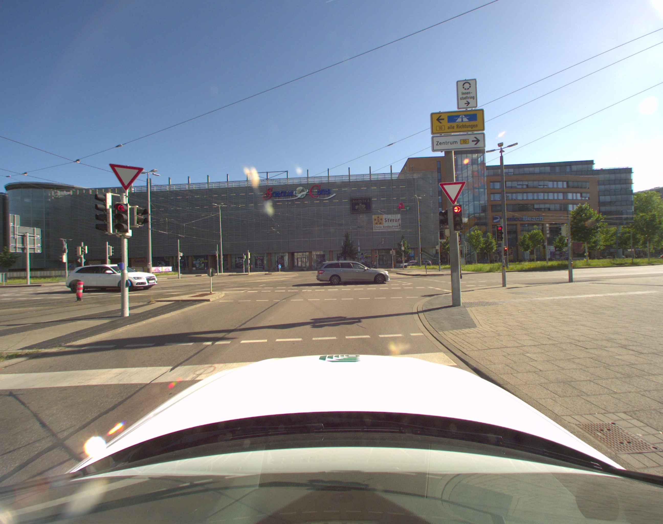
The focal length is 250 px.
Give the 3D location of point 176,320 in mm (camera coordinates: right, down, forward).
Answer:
(-4224, 1556, 6573)

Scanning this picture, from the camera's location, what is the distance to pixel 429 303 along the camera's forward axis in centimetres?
879

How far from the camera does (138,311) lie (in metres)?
7.88

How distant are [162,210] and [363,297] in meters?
73.5

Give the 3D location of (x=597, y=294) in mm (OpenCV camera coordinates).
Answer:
(8991, 1146, 8522)

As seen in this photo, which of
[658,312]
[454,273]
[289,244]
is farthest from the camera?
[289,244]

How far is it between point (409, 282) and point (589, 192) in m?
87.2

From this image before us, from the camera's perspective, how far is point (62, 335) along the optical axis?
5244 mm

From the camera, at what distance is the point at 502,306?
7.32 metres

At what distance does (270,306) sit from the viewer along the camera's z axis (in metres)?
8.75

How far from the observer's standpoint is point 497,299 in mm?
8491

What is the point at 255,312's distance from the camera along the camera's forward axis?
299 inches

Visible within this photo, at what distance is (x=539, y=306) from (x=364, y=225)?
5643cm

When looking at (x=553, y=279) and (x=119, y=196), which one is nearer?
(x=119, y=196)

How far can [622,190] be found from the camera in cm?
7301

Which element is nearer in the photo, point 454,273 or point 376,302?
point 376,302

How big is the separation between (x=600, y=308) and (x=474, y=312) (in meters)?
3.04

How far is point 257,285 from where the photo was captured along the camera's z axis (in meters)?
16.2

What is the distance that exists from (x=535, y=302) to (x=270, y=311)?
8.26 m

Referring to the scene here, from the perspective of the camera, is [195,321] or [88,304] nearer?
[195,321]

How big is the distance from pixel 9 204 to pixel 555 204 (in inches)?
5831

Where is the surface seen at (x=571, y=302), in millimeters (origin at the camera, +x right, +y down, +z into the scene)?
(7022, 1225, 7414)

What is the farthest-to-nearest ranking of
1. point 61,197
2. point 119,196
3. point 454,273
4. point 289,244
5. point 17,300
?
point 61,197
point 289,244
point 454,273
point 17,300
point 119,196
